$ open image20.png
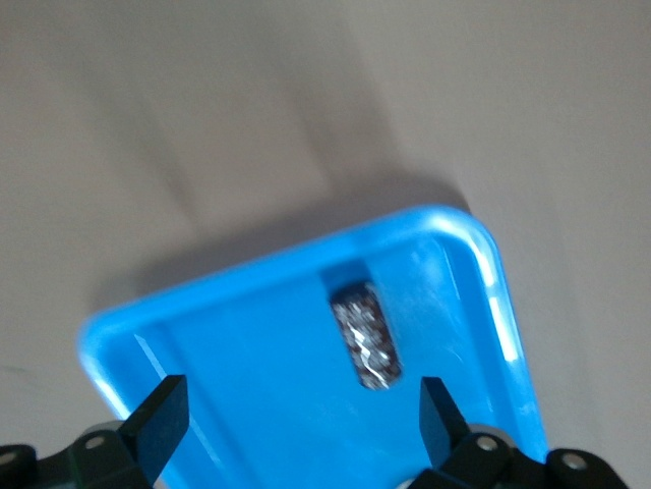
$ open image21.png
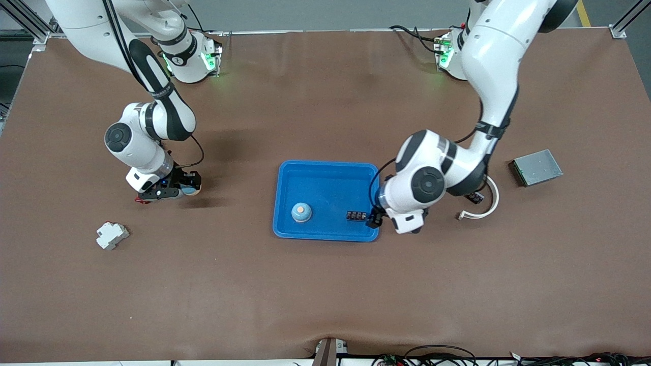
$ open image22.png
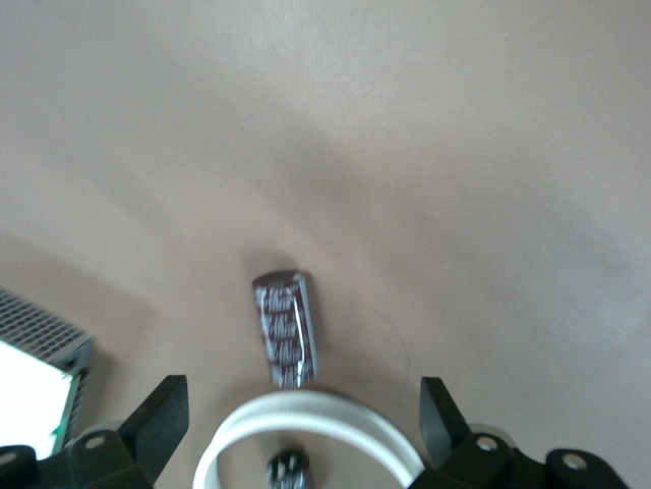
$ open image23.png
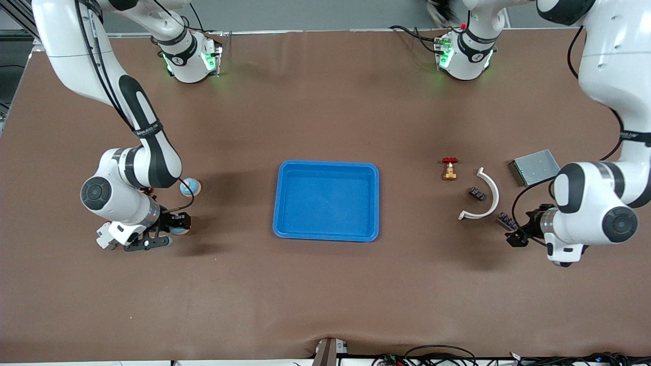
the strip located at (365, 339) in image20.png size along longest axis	7 centimeters
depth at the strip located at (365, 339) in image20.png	23 centimeters
